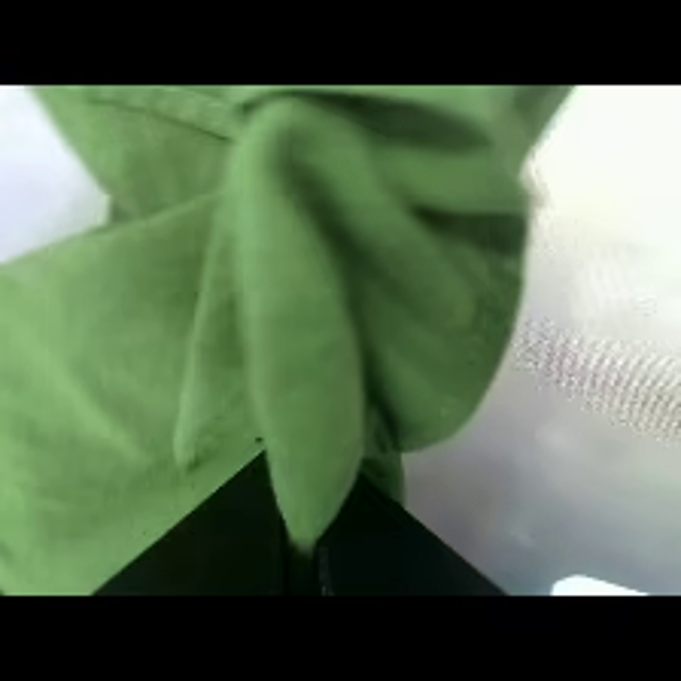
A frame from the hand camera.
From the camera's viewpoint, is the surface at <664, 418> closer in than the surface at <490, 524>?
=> yes
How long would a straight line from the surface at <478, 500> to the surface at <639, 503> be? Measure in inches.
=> 1.4
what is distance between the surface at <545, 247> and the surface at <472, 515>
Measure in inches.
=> 2.6
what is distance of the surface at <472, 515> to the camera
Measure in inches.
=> 6.8
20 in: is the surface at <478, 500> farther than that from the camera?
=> no
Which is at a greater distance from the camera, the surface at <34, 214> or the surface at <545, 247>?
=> surface at <34, 214>
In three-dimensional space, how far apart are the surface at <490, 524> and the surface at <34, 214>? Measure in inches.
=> 6.6
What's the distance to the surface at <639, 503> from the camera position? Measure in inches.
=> 6.0
